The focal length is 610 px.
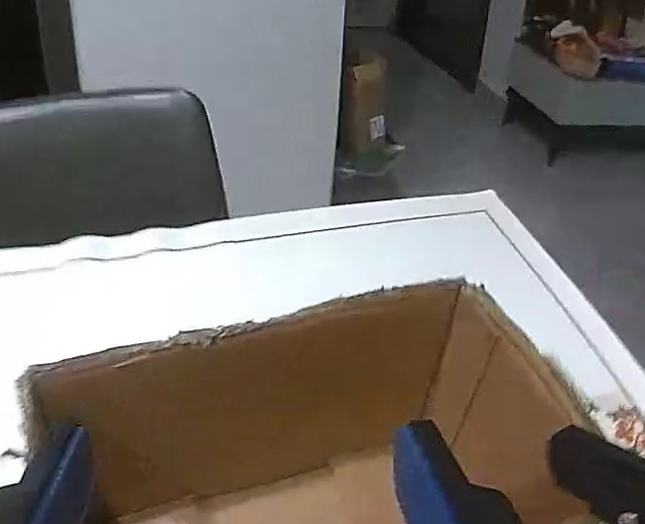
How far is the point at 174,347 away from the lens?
10.70 inches

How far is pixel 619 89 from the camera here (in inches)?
85.73

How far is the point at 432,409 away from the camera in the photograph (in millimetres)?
383

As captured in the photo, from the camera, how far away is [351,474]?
0.39 meters

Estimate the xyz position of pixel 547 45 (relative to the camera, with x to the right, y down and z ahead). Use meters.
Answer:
(0.906, -0.849, 2.197)

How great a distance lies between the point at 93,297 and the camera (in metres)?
0.52

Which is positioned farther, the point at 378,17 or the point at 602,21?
the point at 378,17

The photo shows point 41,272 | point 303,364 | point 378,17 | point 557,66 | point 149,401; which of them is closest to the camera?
point 149,401

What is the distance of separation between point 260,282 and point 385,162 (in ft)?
3.85

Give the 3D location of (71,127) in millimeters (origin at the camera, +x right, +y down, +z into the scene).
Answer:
(-254, -140, 577)

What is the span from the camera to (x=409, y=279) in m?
0.57

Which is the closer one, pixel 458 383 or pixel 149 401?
pixel 149 401

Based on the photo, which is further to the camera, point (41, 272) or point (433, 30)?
point (433, 30)

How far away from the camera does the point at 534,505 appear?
0.30m

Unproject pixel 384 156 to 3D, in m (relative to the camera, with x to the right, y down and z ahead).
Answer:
(0.172, -0.288, 1.650)

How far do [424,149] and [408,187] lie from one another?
0.31 m

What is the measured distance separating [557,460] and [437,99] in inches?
107.84

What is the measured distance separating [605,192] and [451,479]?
7.893 feet

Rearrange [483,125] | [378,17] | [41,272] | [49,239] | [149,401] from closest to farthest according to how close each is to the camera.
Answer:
[149,401] → [41,272] → [49,239] → [483,125] → [378,17]

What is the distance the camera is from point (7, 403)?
1.352 ft

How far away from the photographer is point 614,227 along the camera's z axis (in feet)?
6.64

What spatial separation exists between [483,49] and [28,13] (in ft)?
7.02

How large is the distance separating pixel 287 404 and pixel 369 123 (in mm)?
1301
